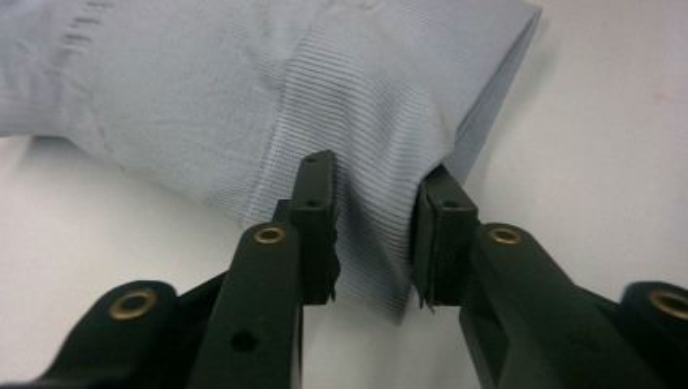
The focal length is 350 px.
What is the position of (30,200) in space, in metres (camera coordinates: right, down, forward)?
(-0.178, 0.003, 0.198)

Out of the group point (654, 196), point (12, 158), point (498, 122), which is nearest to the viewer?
point (654, 196)

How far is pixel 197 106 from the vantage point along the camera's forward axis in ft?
0.393

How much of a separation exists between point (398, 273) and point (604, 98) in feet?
0.374

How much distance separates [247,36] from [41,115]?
0.117 metres

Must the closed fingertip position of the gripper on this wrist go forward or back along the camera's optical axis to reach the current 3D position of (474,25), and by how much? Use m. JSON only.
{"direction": "forward", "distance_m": 0.021}

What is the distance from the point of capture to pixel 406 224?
3.68 inches

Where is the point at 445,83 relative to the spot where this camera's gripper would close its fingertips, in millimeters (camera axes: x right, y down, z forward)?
(25, -40, 9)

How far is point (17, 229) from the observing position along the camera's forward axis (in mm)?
190

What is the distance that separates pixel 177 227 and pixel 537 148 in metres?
0.158

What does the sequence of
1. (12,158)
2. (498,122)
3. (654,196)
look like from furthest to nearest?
(12,158) → (498,122) → (654,196)

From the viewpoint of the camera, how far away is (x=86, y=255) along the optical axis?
0.169 metres

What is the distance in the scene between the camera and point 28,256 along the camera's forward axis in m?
0.179

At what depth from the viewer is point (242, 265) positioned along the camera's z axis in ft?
0.216

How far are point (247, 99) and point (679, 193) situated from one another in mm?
145

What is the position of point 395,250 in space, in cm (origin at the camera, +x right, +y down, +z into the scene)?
(1.4, 1.5, 9.6)

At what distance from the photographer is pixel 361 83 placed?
99 mm

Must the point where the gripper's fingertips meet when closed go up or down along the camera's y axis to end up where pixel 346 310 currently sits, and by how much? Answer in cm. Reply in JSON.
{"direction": "down", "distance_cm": 4.0}

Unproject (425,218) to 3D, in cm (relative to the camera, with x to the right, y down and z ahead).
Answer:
(2.0, 0.6, 8.5)

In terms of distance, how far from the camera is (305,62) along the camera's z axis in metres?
0.103

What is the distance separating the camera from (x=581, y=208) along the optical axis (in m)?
0.122

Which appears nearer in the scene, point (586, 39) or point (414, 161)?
point (414, 161)

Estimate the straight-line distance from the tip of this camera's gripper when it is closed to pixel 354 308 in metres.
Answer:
0.042

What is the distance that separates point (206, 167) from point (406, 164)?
6.9 centimetres

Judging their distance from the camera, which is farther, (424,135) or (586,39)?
(586,39)

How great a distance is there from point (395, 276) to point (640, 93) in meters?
0.124

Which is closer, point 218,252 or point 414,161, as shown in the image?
point 414,161
